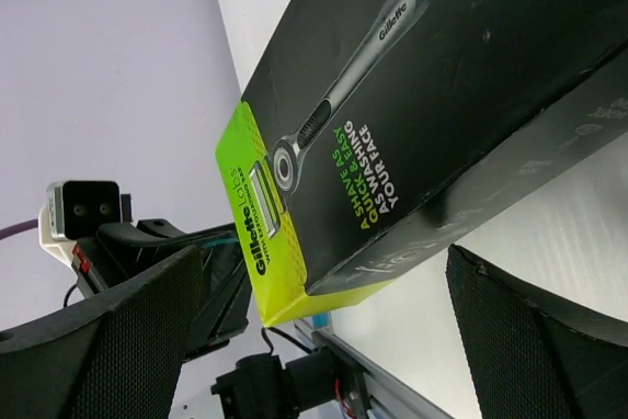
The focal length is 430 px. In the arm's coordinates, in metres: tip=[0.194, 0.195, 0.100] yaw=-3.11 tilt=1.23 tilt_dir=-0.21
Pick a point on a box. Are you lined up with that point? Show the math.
Box: at (443, 67)
Spot straight below the gripper: (326, 252)
Error right in the picture ≈ 0.014 m
Error up in the picture ≈ 0.068 m
Picture right, in the arm's axes = (cos(yaw), sin(yaw)) = (cos(-3.11), sin(-3.11)) = (-1.000, -0.032)
Picture up, in the arm's axes = (-sin(yaw), cos(yaw)) = (0.032, -1.000)
Move = error right * picture right + error up * picture up = 0.014 * (-1.000, -0.032) + 0.068 * (0.032, -1.000) = (-0.012, -0.068) m
New position = tip + move = (0.194, 0.195) + (-0.012, -0.068) = (0.182, 0.127) m
Distance to move = sqrt((-0.012)^2 + (-0.068)^2) = 0.069 m
Lined up (within 0.02 m)? 0.069 >= 0.02, so no
